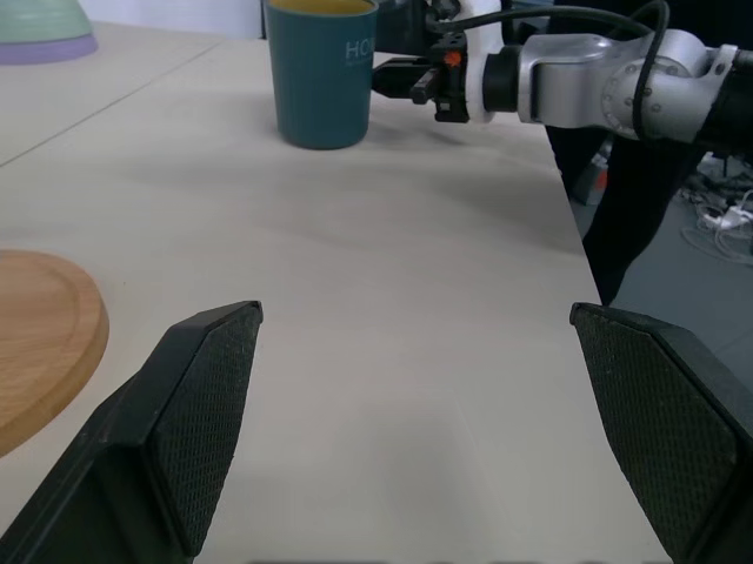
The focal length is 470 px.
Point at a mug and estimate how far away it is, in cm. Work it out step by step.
Pixel: (320, 73)
Edges: (272, 75), (371, 75)
Span in pixels = 371 - 272 = 99 px
True span: about 7.8 cm
Distance = focal length * true span / span in pixels = 470 * 7.8 / 99 = 37.0 cm
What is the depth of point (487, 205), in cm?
33.6
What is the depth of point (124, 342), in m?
0.218
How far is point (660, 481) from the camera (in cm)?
7.1
